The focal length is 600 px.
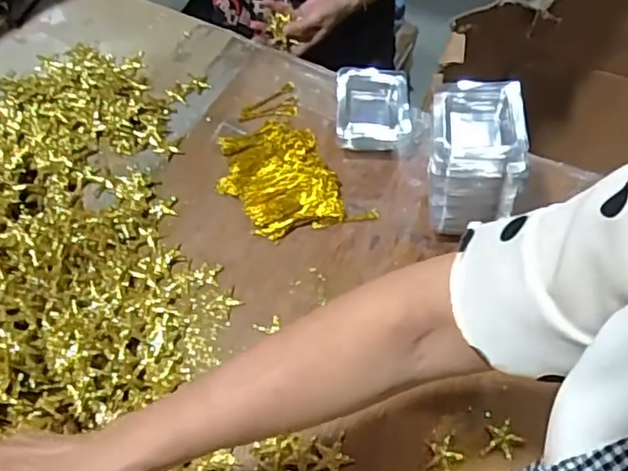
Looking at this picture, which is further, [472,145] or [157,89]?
[157,89]

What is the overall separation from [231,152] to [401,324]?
0.42 m

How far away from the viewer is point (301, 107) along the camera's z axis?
74.5 cm

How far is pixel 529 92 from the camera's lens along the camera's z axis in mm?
1228

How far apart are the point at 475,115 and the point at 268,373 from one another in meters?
0.35

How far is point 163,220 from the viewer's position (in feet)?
2.16

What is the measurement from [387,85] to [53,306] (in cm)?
44.0

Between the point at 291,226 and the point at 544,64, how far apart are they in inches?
30.31

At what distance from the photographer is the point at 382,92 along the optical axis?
2.381ft

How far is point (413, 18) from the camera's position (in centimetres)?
221.5

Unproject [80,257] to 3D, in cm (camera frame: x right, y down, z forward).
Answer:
(-23.7, 2.2, 61.4)

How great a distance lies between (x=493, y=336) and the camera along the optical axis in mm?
293

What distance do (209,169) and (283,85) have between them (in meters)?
0.16

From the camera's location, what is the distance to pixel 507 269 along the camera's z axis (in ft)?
0.96

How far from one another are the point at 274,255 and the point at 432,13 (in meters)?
1.87

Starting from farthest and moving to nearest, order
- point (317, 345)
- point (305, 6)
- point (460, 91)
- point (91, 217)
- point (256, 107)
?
point (305, 6), point (256, 107), point (91, 217), point (460, 91), point (317, 345)

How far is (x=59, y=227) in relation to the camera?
0.63m

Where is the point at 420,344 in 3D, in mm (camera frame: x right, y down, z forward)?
(62, 63, 351)

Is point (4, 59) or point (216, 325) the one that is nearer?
point (216, 325)

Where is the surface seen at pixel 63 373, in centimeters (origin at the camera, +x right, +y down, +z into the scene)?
(-21.6, 11.9, 52.2)

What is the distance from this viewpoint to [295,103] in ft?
2.45

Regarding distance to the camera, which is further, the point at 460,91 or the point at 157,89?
the point at 157,89

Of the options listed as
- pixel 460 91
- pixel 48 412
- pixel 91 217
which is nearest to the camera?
pixel 48 412
